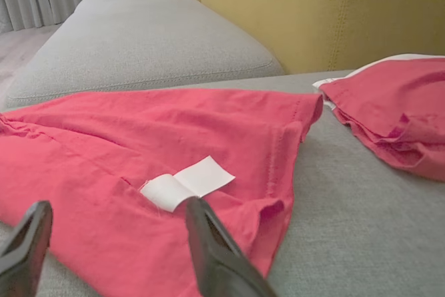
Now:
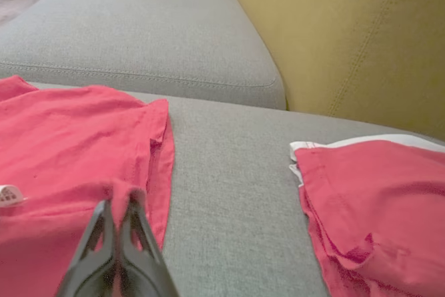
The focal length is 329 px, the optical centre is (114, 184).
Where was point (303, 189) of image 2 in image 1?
[336, 109]
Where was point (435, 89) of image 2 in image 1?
[413, 30]
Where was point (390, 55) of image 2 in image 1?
[367, 11]
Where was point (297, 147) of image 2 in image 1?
[320, 84]
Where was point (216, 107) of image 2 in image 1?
[237, 80]
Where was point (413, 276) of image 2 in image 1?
out of view
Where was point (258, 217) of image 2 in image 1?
[310, 134]
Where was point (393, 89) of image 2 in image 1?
[378, 39]
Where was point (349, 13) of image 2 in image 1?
out of view
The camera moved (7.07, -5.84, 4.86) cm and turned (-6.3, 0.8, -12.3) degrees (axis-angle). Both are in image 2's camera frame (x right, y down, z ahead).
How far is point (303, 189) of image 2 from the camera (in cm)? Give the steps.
Match in image 1: (336, 109)
Lens distortion: small
Corrected for the turn = (336, 109) rotated by (6.3, -0.8, 12.3) degrees = (349, 121)
Disparity in y = 121 - 189 = -68 px
Pixels from centre = 121 - 184 = -63 px
Depth = (focal length * move down - pixels from centre * move ahead) / disparity = (329 * (-5.84) - (-63) * 4.86) / (-68) = (-1921.36 - (-306.18)) / (-68) = -1615.18 / (-68) = 23.8 cm
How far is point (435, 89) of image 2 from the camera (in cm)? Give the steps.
Match in image 1: (413, 30)
Lens distortion: too large to triangulate
Estimated depth ~ 40.6 cm
